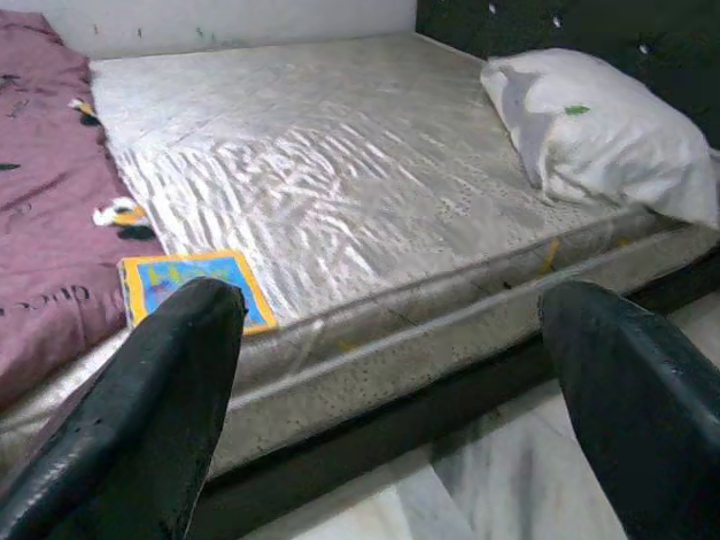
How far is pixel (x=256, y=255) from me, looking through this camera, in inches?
27.7 inches.
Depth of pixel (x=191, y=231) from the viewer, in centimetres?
74.8 centimetres.
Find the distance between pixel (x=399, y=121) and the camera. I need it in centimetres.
113.6 centimetres from the camera.
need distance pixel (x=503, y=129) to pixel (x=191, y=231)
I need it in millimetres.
Close to 773 millimetres.
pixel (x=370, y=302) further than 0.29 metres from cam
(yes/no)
Yes
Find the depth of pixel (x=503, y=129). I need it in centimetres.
Somewhere near 112.2 centimetres.
